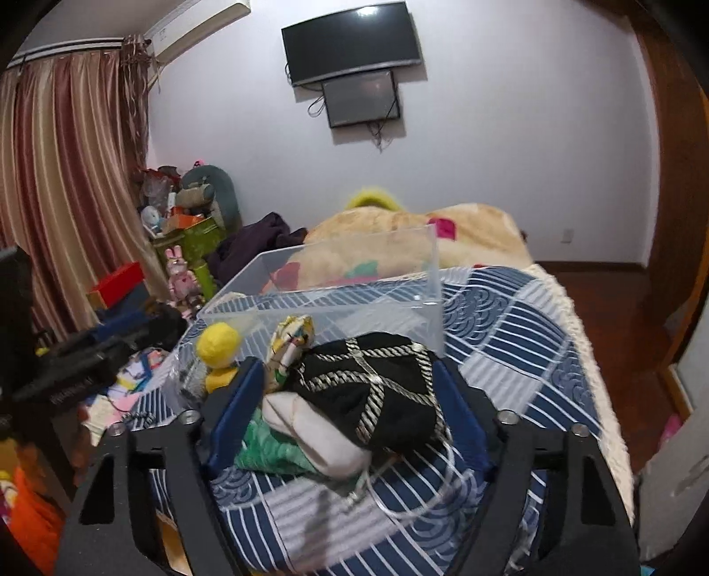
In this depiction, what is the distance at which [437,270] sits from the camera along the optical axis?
0.219 m

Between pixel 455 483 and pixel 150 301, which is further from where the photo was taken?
pixel 150 301

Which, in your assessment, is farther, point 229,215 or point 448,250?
point 229,215

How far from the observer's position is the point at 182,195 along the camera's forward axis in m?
1.547

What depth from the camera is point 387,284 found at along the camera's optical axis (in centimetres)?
36.6

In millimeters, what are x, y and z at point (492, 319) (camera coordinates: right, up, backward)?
(146, -25, -246)

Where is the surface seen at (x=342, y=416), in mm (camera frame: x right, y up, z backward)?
(-2, -69, -145)

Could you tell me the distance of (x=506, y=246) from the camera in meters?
0.665

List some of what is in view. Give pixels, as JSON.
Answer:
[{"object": "white cord", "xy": [416, 492]}]

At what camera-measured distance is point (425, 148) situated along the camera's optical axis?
1.306 m

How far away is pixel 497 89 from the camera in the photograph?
3.273 ft

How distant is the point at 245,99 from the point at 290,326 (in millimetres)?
1800

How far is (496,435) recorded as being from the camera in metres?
0.066

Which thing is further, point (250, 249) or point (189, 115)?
point (189, 115)

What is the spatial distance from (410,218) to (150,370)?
91.2cm

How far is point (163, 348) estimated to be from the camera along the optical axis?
0.639 meters

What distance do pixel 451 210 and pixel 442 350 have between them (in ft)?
2.295

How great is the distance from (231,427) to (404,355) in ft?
0.476
